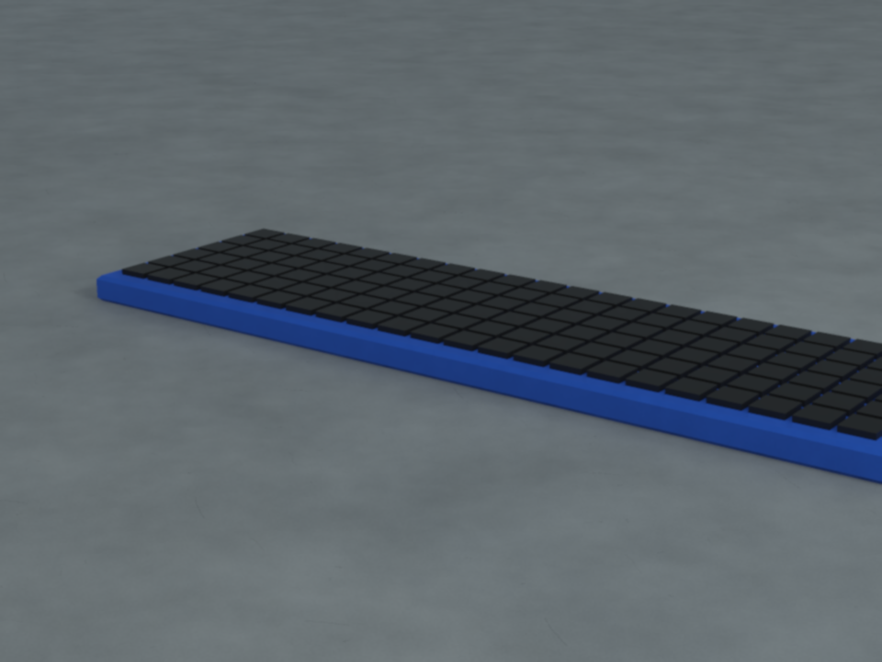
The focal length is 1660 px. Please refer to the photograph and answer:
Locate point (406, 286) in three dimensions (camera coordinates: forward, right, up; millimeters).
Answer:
(838, -17, 23)

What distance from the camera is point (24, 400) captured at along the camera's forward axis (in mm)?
725

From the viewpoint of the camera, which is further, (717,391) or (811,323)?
(811,323)

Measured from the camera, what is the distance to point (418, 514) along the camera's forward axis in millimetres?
606

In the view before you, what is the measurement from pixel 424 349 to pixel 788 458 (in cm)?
18.0

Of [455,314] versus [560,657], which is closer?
[560,657]

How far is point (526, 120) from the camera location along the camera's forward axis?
1.39 metres

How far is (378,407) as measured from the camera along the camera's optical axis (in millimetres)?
716

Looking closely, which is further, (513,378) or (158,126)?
(158,126)

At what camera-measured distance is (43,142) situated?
1.30 m

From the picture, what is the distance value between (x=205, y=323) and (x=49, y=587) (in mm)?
295

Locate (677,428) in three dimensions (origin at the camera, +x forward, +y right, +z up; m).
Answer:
(0.679, 0.097, -0.040)

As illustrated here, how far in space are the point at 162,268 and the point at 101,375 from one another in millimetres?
128

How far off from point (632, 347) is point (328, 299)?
0.16 m

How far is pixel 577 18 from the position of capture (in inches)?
82.69

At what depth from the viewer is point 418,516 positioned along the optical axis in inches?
23.80

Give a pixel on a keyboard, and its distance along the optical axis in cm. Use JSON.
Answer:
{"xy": [537, 343], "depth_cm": 75.3}

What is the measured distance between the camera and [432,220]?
1.05 metres
